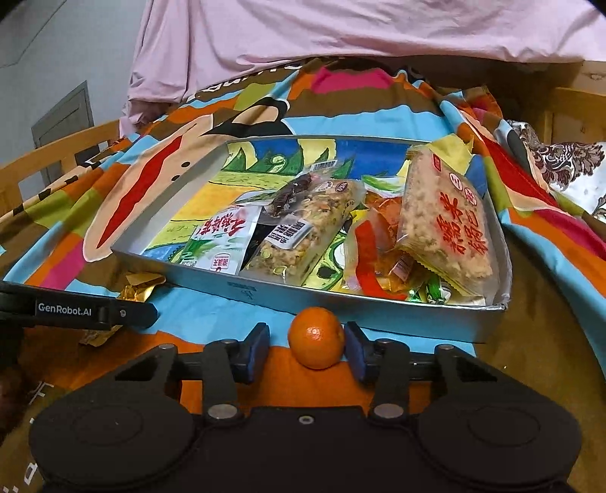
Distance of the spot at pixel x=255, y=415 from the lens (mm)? approximately 56 mm
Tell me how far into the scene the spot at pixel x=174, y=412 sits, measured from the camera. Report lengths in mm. approximately 51 mm
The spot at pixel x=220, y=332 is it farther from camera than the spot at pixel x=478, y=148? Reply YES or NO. NO
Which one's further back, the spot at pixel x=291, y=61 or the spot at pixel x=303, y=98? the spot at pixel x=291, y=61
